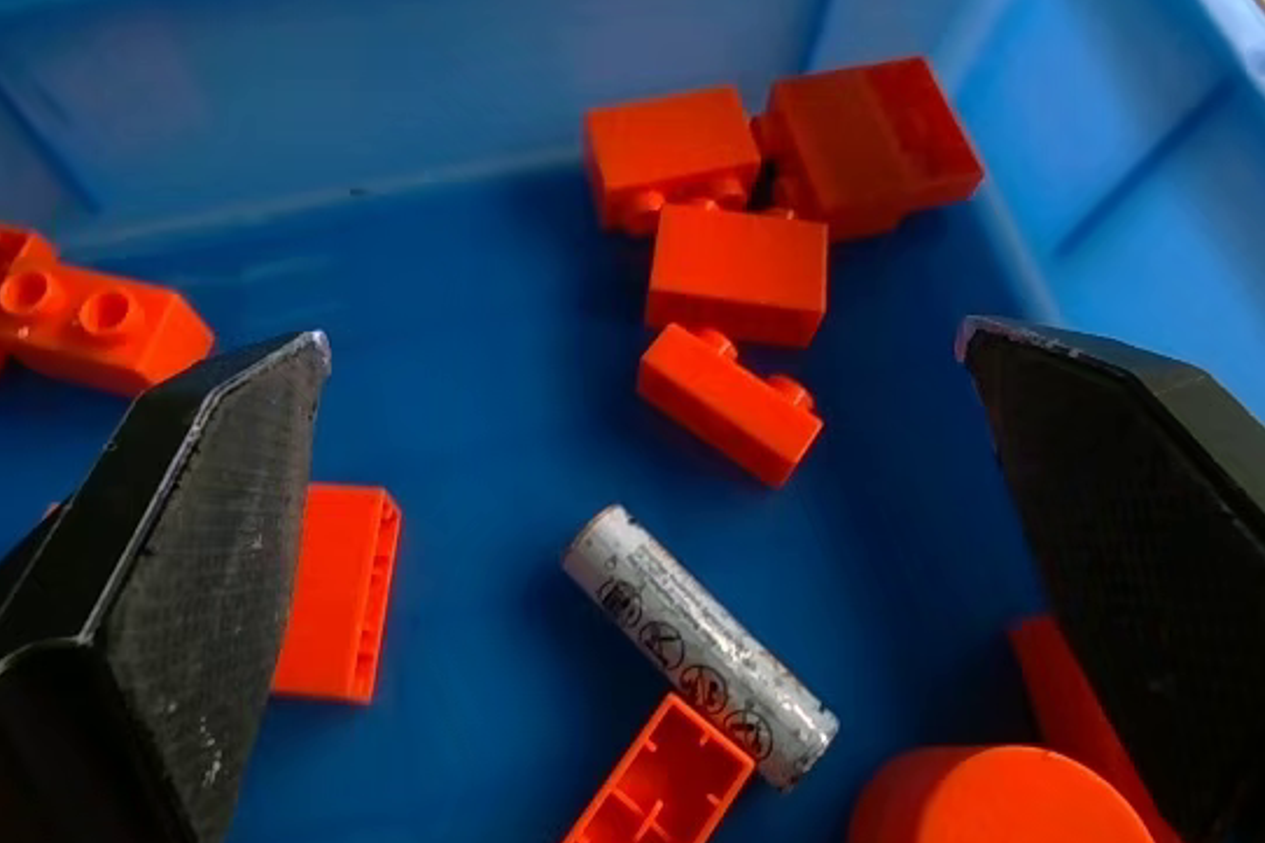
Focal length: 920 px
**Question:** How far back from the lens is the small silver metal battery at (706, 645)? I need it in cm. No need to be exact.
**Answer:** It's roughly 14 centimetres from the lens.

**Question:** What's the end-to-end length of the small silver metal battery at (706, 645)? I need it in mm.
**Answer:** It measures roughly 47 millimetres.

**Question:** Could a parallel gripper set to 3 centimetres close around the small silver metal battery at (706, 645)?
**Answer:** yes

